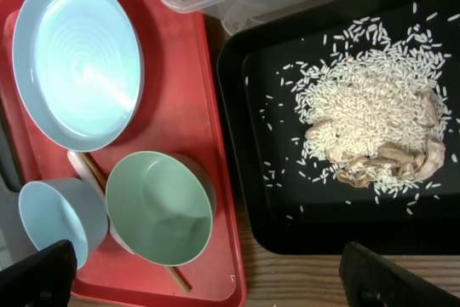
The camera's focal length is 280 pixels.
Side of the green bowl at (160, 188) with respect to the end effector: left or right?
Left
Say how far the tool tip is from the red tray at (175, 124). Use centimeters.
21.0 cm
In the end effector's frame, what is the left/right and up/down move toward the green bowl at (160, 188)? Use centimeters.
5.5 cm to the left, then 9.6 cm down
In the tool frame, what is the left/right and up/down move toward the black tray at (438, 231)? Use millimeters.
180 mm to the right, then 74 mm down
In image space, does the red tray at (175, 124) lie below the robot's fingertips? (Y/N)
N
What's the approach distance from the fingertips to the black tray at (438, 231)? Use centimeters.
9.9 cm
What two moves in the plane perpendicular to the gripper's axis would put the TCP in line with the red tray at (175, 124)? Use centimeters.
3.6 cm to the left, then 2.2 cm down
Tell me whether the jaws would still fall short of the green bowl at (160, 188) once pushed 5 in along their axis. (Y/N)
Y
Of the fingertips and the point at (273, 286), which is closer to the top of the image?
The fingertips
